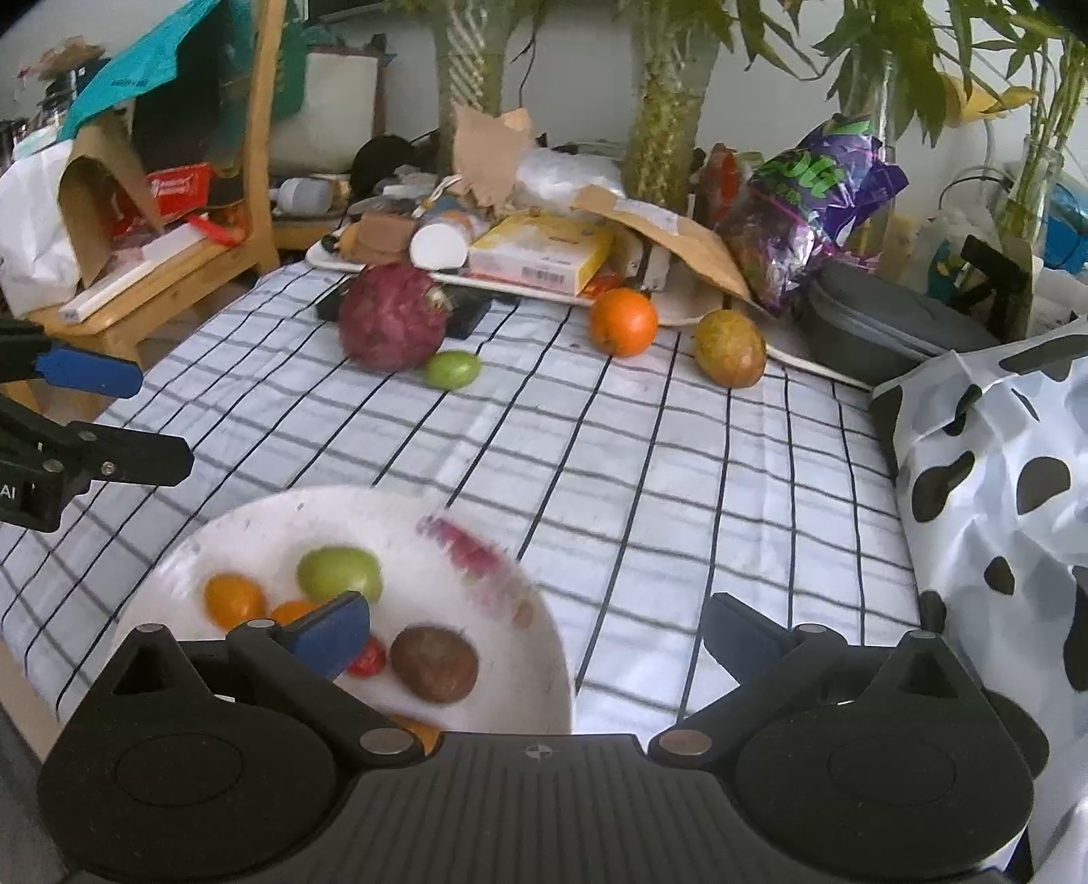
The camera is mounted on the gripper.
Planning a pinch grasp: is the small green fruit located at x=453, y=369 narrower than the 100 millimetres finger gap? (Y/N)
Y
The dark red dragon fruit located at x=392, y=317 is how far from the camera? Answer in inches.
About 12.1 inches.
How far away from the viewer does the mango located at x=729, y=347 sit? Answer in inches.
13.1 inches, roughly.
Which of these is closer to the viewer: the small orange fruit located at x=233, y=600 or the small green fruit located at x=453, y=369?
The small orange fruit, I think.
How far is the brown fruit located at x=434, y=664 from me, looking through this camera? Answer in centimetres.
It's 18.2 centimetres away.
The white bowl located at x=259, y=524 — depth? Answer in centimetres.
Estimated at 22.2 centimetres.
